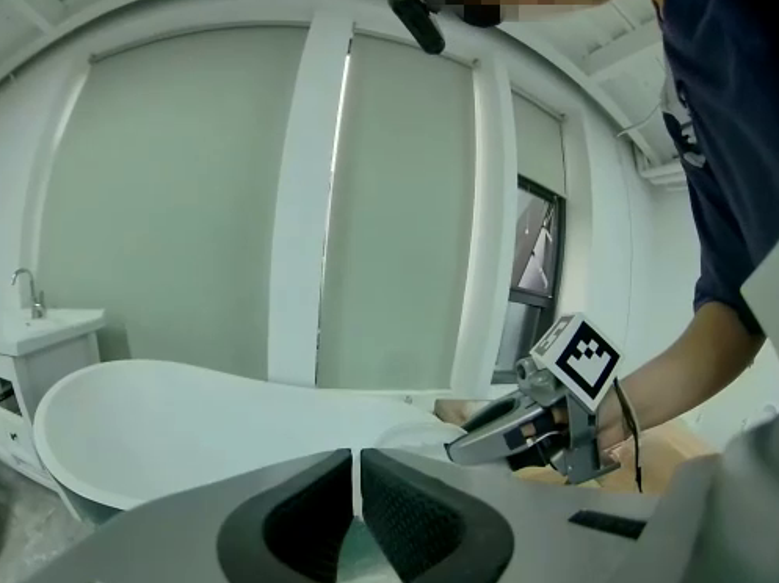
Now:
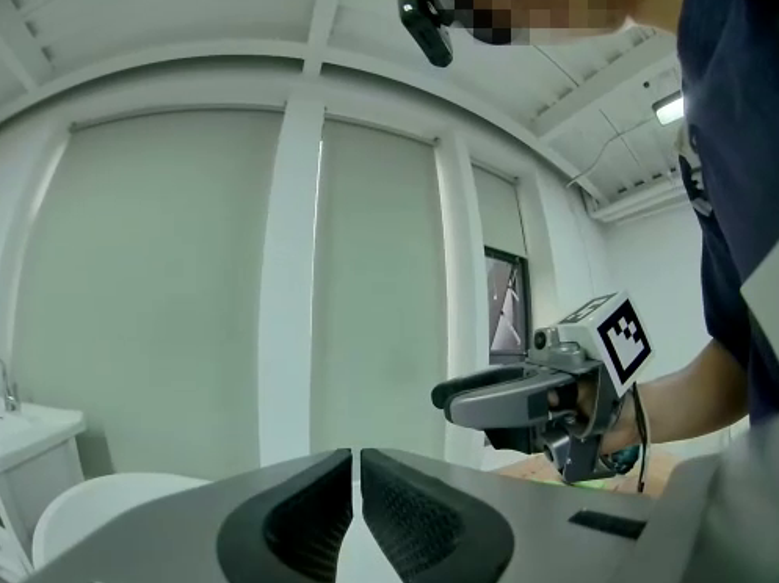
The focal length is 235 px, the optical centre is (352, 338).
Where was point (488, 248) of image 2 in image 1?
[525, 180]
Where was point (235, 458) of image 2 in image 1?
[246, 353]
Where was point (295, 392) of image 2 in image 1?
[307, 294]
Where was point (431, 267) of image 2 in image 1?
[460, 189]
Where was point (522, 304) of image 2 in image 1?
[555, 246]
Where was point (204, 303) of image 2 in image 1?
[225, 209]
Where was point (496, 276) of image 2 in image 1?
[531, 212]
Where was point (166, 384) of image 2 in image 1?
[187, 287]
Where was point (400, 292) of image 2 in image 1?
[424, 209]
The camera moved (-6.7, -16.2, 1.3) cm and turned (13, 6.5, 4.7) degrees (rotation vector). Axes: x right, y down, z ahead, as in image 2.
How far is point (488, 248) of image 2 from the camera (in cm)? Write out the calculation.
Same point in image 1: (525, 180)
Lens distortion: too large to triangulate
Depth ≈ 144.9 cm
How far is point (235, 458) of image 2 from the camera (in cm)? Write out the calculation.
Same point in image 1: (246, 353)
Lens distortion: too large to triangulate
Depth ≈ 93.7 cm
